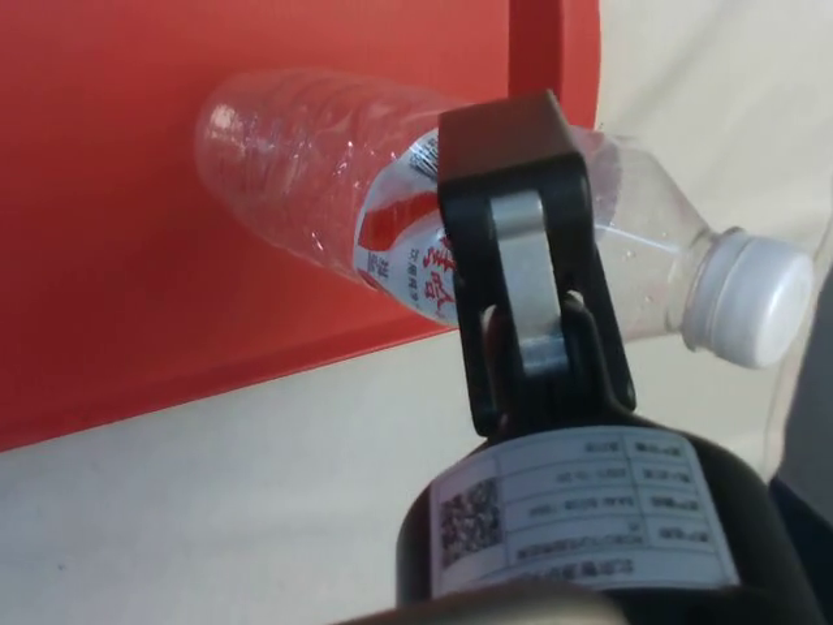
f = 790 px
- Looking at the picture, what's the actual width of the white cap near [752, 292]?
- Looks like 1.5 in.
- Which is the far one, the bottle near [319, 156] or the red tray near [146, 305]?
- The red tray, it's more distant.
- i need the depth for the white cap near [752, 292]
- Estimated at 9.6 in.
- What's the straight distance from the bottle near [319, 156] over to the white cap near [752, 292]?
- Around 5.9 in, point to point.
